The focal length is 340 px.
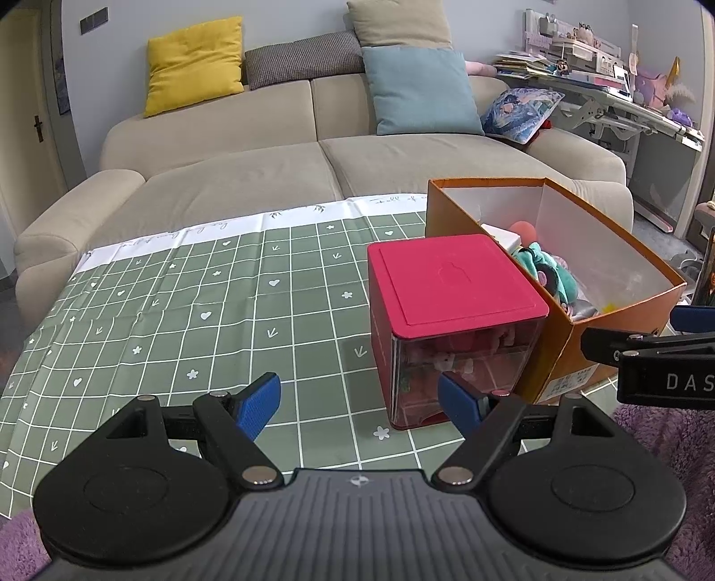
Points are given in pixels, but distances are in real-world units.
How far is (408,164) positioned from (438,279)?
66.9cm

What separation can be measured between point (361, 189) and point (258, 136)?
0.668 m

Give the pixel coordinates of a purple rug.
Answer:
(670,429)

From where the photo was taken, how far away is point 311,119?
1.151 meters

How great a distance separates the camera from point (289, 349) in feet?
1.142

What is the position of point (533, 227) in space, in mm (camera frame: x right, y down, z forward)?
(262, -106, 446)

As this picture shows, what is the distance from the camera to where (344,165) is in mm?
841

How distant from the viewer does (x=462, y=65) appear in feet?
3.559

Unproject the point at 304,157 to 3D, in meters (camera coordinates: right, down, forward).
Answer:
(-0.164, -0.418, 0.923)

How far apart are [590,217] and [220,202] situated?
728mm

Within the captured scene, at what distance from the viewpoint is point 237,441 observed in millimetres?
69

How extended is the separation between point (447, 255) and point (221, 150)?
46.13 inches

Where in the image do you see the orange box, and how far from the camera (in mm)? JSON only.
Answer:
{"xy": [616, 276], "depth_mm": 335}

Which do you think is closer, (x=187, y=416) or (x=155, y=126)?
(x=187, y=416)

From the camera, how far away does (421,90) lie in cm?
105.7

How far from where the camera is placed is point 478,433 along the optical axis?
0.073 meters

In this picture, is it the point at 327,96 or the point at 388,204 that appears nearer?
the point at 388,204

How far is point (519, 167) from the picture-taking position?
2.739 feet

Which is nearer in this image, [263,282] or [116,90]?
[263,282]
